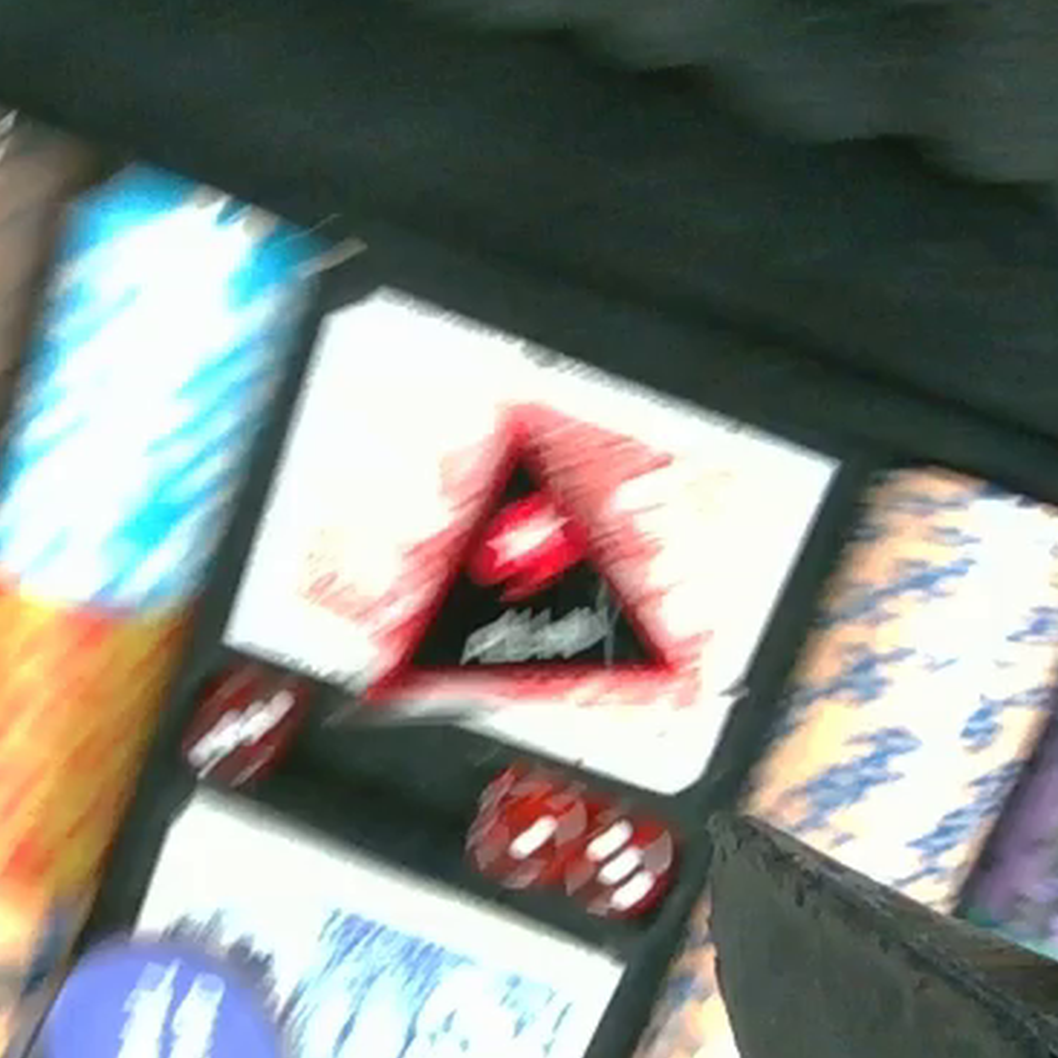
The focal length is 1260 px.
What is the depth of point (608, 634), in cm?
23.1
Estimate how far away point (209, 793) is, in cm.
24.8
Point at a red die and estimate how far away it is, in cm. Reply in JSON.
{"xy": [241, 732], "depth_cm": 24.6}
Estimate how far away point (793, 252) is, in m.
0.193
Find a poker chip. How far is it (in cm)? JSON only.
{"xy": [163, 1053], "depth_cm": 24.5}
